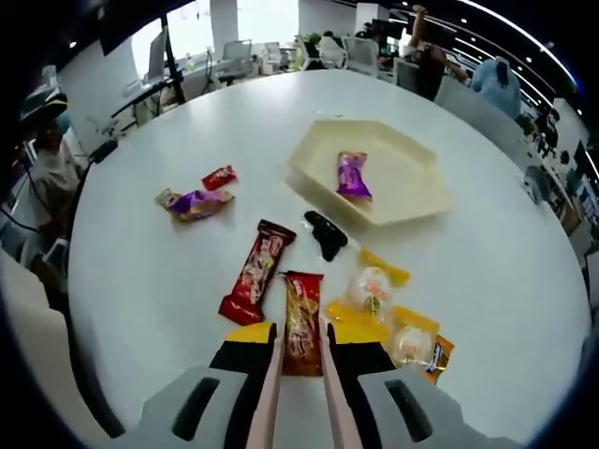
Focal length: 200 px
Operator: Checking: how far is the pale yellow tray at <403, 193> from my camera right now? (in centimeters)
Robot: 21.7 centimeters.
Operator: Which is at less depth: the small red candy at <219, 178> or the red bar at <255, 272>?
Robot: The red bar.
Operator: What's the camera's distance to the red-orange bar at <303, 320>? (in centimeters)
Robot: 12.9 centimeters.
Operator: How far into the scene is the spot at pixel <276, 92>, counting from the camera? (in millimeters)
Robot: 449 millimeters.
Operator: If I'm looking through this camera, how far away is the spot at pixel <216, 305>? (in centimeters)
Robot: 14.8 centimeters.
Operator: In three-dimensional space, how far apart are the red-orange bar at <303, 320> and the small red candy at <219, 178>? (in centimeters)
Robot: 18.8 centimeters.
